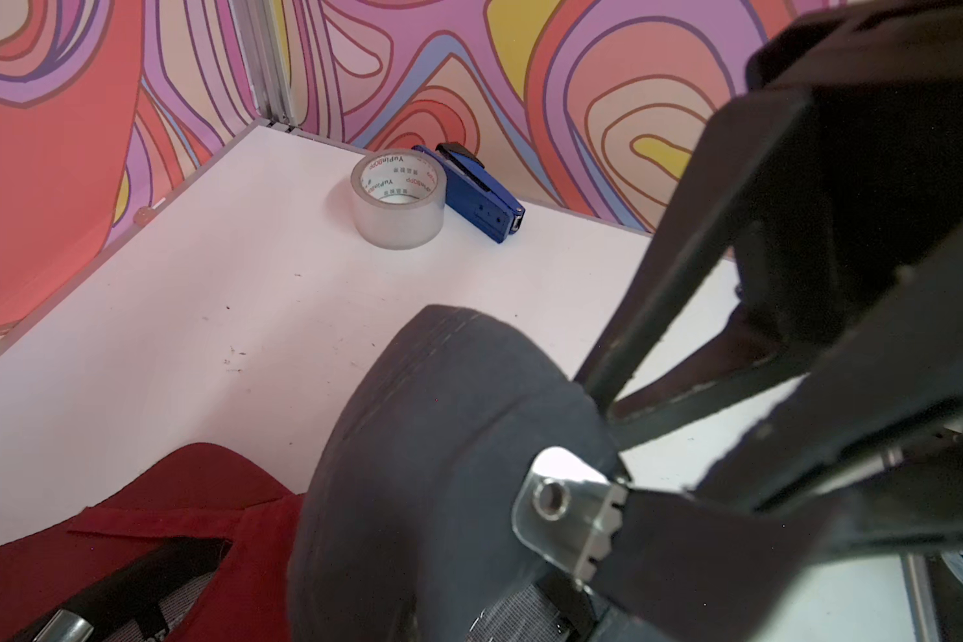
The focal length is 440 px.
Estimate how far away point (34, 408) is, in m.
0.35
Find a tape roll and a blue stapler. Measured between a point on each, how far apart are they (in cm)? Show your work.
Tape roll: at (398, 195), depth ≈ 46.4 cm
Blue stapler: at (474, 192), depth ≈ 46.3 cm
Difference in the image plane ≈ 8.1 cm
Depth difference = 46.4 - 46.3 = 0.1 cm
Total distance = √(difference in the image plane² + depth difference²) = √(8.1² + 0.1²) = 8.1 cm
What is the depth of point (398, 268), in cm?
43.8
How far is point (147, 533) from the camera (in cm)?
27.6
